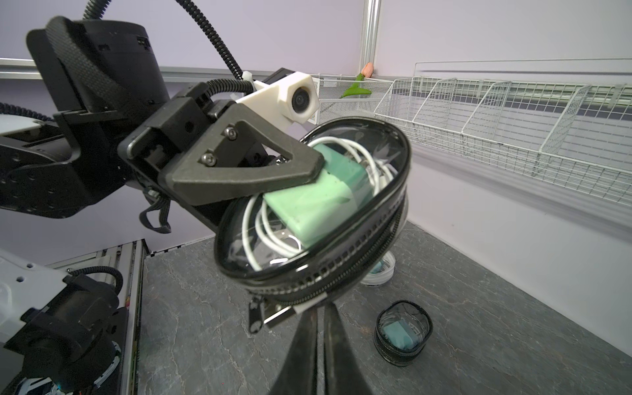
Q1. For this image, determine the depth of the green charger block at (312, 207). Answer in a sentence.
A1. Relative to the camera, the green charger block at (312, 207) sits at a depth of 3.8 inches.

Q2. In the gripper's frame, where vertically is the green charger block at (312, 207) compared with the gripper's line of pointing? Answer in a sentence.
A2. In the gripper's frame, the green charger block at (312, 207) sits relative to its pointing line, up or down, at 1.5 inches up.

Q3. How much do the fingers need to go left or right to get in line with the green charger block at (312, 207)? Answer in a sentence.
A3. The arm's lateral step to align the jaws with the green charger block at (312, 207) is 0.1 inches left.

